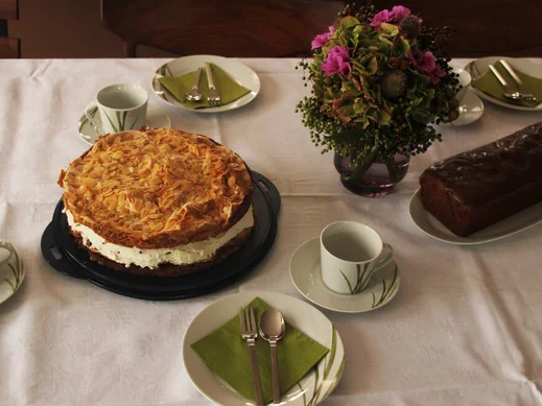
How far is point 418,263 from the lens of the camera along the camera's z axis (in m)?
1.17

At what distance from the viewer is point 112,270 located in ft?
3.54

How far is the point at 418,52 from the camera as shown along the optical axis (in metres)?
1.10

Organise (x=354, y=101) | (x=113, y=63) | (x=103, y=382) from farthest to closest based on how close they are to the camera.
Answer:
(x=113, y=63), (x=354, y=101), (x=103, y=382)

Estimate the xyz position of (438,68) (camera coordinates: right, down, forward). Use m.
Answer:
(0.27, -0.22, 1.12)

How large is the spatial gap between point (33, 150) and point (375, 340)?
79 cm

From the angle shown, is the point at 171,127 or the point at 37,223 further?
the point at 171,127

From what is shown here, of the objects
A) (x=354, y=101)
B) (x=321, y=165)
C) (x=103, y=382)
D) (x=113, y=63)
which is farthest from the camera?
(x=113, y=63)

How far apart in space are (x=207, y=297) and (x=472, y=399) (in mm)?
422

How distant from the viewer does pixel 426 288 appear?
113 cm

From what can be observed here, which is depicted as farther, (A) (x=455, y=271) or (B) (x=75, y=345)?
(A) (x=455, y=271)

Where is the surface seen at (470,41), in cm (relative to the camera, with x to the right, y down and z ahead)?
(59, -48, 201)

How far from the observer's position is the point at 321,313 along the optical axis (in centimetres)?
103

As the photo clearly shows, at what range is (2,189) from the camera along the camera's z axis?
1264 mm

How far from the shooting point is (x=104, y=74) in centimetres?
160

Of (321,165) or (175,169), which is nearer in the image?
(175,169)

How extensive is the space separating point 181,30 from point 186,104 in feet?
1.50

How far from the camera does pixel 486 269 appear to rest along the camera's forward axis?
117 centimetres

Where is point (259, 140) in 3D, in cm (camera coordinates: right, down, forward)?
(-2, -13, 145)

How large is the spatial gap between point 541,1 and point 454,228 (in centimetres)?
105

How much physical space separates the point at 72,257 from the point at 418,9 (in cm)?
128

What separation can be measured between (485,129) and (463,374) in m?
0.69

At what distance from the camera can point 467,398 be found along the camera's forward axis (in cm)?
95
